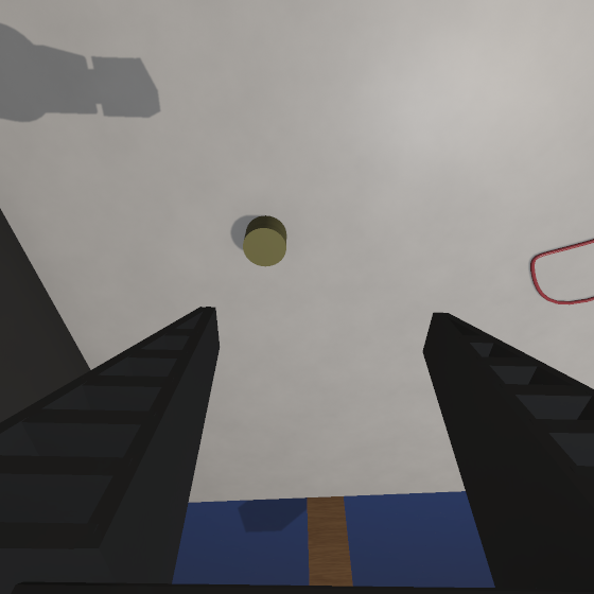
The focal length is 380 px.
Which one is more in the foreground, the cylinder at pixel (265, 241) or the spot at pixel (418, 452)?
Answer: cylinder at pixel (265, 241)
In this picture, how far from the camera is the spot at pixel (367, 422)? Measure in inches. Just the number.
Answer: 24.6
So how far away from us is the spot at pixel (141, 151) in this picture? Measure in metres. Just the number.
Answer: 0.366
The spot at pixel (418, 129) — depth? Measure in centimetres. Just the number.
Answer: 35.7
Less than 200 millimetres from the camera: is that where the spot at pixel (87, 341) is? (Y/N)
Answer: N
